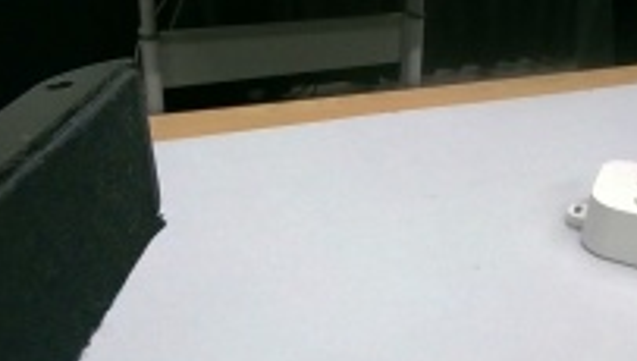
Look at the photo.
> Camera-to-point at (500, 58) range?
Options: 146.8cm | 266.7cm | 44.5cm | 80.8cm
266.7cm
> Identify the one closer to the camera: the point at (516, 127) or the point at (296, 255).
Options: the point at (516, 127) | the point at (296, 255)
the point at (296, 255)
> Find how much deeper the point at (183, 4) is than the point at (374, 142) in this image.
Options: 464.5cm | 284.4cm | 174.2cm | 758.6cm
174.2cm
